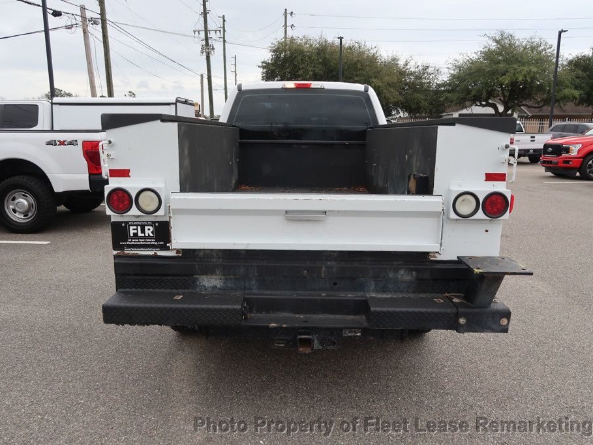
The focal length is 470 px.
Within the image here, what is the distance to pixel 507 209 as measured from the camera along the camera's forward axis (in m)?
2.80

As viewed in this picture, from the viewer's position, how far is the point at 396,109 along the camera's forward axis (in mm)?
44685

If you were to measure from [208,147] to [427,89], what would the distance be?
43685 millimetres

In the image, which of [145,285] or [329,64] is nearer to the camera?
[145,285]

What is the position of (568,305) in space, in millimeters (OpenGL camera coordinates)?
(2807, -858, -4865)

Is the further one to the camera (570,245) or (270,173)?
(570,245)

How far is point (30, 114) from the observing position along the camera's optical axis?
426 inches

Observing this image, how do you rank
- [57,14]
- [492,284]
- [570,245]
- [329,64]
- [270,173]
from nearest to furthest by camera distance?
[492,284] < [270,173] < [570,245] < [57,14] < [329,64]

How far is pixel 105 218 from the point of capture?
934 cm

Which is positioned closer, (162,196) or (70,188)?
(162,196)

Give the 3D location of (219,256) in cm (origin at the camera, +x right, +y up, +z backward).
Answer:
(-48, -21, -291)

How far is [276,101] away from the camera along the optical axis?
5362 millimetres

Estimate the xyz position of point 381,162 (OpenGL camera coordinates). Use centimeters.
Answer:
(80, 57, -442)

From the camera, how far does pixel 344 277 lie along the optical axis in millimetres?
2898

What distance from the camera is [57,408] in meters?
3.02

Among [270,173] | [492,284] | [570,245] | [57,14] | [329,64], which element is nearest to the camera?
[492,284]

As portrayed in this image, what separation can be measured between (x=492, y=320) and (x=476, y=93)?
3696 cm

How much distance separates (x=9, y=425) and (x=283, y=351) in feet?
6.23

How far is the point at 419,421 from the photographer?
115 inches

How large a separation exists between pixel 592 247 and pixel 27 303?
25.0 ft

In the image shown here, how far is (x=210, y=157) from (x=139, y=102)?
841cm

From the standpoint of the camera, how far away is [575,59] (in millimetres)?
38895

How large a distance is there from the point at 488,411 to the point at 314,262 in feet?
4.94
